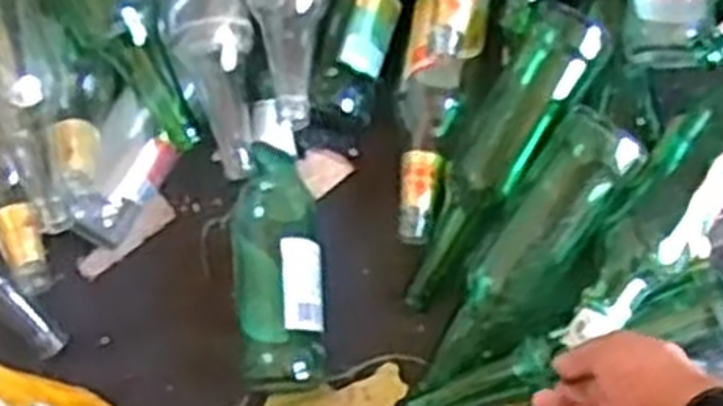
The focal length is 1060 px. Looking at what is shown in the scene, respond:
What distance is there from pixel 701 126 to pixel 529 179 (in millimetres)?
140

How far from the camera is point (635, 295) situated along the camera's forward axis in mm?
743

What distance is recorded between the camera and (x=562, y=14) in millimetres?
822

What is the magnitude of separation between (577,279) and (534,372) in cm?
7.8

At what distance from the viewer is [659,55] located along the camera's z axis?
83.7 centimetres

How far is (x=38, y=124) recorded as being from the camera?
83.9cm

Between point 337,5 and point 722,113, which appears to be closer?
point 722,113

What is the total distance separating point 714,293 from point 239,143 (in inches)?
15.31

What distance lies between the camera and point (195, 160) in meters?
0.932

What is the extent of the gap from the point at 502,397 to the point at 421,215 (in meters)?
0.158

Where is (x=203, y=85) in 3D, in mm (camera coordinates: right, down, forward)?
(-125, -93, 861)

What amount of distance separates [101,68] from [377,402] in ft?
1.135

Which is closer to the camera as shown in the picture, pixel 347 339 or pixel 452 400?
pixel 452 400

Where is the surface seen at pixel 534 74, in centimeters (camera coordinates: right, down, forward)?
(14.0, -10.4, 86.2)

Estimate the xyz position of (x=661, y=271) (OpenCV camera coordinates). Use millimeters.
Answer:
(217, 50, 758)

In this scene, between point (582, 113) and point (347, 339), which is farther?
point (347, 339)

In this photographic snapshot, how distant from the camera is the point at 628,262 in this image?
0.763 metres

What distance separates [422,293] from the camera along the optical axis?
84.7 centimetres

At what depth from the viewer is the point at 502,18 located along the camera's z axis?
0.863 meters

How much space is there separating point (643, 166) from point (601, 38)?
0.107 metres

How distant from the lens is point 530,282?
2.633 ft
